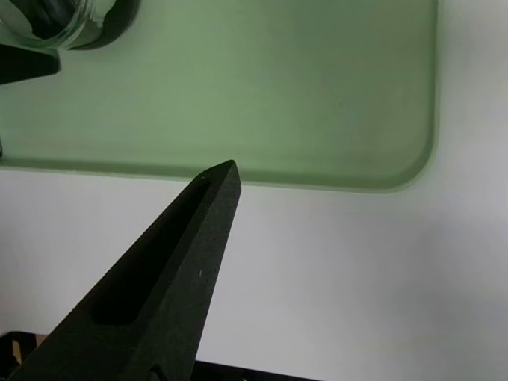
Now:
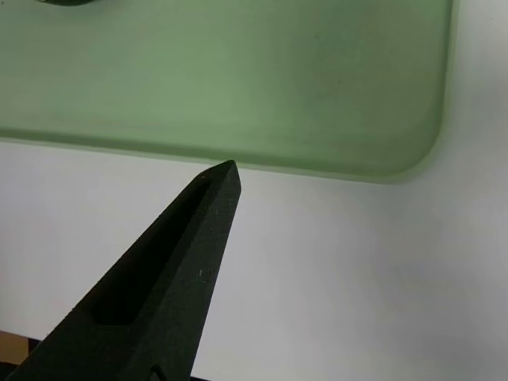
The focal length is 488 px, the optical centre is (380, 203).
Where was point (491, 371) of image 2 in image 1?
[486, 347]
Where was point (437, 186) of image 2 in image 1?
[431, 193]
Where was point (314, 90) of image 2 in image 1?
[317, 113]
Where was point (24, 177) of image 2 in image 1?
[58, 202]
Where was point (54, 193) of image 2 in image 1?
[88, 214]
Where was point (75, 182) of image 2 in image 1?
[106, 204]
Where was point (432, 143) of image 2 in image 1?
[424, 156]
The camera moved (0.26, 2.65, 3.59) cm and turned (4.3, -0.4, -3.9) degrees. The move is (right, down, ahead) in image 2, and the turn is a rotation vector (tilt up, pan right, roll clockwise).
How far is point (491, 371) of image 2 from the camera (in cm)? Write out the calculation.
In image 1: (486, 347)
Lens distortion: small
With the camera's turn undone = (486, 347) rotated by (-4.3, 0.4, 3.9) degrees = (481, 395)
Disparity in y = 395 − 371 = 24 px
Pixels from centre = 395 − 203 = 192 px
Depth = (focal length × move down − pixels from centre × move ahead) / disparity = (488 × 2.65 − 192 × 3.59) / 24 = (1293.2 − 689.28) / 24 = 603.92 / 24 = 25.2 cm
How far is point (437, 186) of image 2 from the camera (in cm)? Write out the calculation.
In image 1: (431, 193)
Lens distortion: small
With the camera's turn undone = (431, 193) rotated by (-4.3, 0.4, 3.9) degrees = (434, 233)
Disparity in y = 233 − 186 = 47 px
Pixels from centre = 233 − 203 = 30 px
Depth = (focal length × move down − pixels from centre × move ahead) / disparity = (488 × 2.65 − 30 × 3.59) / 47 = (1293.2 − 107.7) / 47 = 1185.5 / 47 = 25.2 cm
